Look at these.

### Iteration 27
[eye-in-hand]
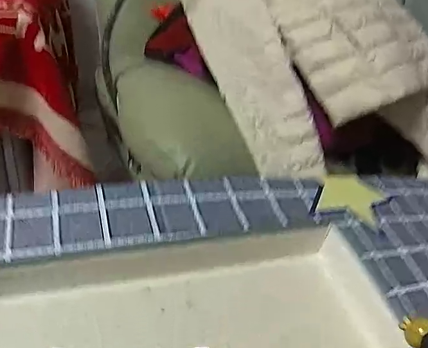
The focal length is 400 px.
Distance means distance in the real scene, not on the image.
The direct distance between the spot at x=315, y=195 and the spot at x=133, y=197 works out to 184 mm.
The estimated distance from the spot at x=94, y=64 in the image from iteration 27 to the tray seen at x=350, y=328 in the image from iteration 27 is 1430 mm.

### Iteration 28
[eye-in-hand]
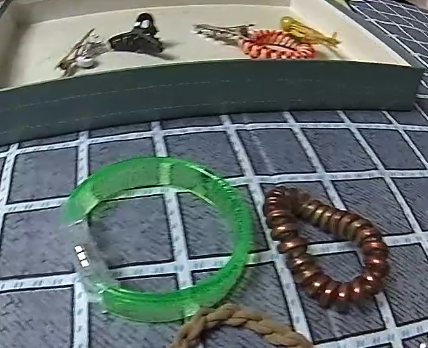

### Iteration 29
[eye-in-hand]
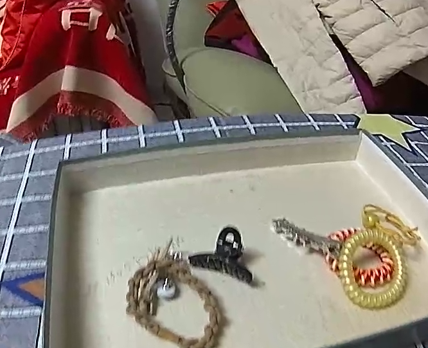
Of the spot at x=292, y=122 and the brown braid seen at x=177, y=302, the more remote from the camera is the spot at x=292, y=122.

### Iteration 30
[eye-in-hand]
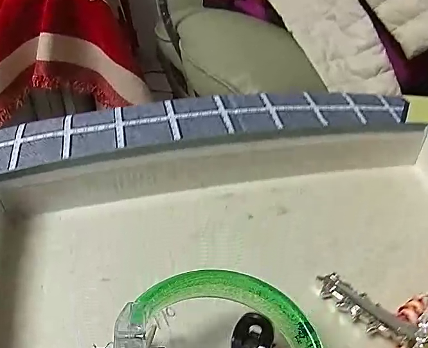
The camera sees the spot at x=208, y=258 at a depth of 194 mm.
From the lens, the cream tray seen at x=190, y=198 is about 228 mm away.
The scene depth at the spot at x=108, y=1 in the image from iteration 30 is 707 mm.

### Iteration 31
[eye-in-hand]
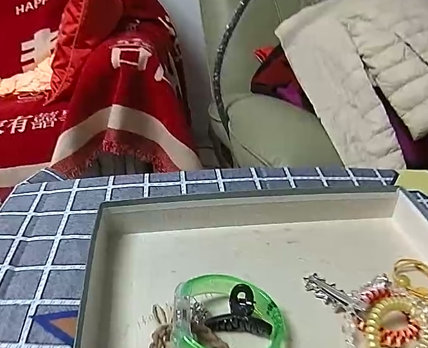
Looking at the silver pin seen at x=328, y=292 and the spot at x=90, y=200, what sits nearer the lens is the silver pin seen at x=328, y=292.
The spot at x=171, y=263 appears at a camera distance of 308 mm.
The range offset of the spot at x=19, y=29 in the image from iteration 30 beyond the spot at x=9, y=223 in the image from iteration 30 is 459 mm.
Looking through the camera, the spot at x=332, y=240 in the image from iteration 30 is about 208 mm away.
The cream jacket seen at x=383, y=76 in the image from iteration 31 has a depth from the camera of 674 mm.
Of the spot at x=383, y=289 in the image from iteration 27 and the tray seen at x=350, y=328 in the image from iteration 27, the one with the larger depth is the spot at x=383, y=289 in the image from iteration 27.
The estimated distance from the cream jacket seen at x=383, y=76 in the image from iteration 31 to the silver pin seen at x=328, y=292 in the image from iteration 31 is 536 mm.
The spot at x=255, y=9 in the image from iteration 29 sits 805 mm from the camera.
